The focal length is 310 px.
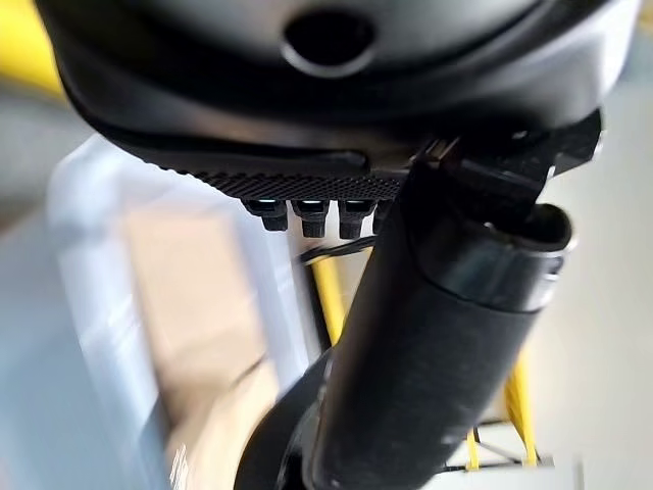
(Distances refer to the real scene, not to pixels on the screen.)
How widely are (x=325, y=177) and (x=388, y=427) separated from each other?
64 millimetres

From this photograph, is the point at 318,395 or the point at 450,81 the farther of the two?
the point at 318,395

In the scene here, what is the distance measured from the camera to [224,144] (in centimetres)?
6.7

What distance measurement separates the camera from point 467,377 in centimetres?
6.7

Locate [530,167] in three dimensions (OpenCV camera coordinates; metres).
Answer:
(0.033, -0.016, 0.054)

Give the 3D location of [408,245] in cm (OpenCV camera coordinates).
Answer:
(1.3, -0.3, 6.2)

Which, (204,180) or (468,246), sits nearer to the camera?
(468,246)

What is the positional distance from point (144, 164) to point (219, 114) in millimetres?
355

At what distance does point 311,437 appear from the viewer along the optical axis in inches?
4.42

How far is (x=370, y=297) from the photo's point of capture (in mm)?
72

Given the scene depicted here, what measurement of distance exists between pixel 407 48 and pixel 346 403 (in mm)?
81

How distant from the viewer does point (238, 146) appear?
6.7cm

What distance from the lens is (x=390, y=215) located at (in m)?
0.066

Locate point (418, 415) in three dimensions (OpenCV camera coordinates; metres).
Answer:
(0.019, 0.038, 0.075)

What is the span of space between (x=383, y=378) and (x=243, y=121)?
0.064 metres

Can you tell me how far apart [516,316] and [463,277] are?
0.015 m

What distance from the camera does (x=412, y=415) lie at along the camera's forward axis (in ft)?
0.248

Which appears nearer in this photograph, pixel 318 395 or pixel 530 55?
pixel 530 55

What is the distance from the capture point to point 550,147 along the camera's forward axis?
5.7 cm

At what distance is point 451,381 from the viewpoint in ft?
0.223

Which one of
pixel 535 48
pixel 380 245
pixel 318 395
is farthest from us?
pixel 318 395

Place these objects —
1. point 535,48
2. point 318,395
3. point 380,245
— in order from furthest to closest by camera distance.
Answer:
point 318,395, point 380,245, point 535,48

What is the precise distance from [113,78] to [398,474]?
0.367ft
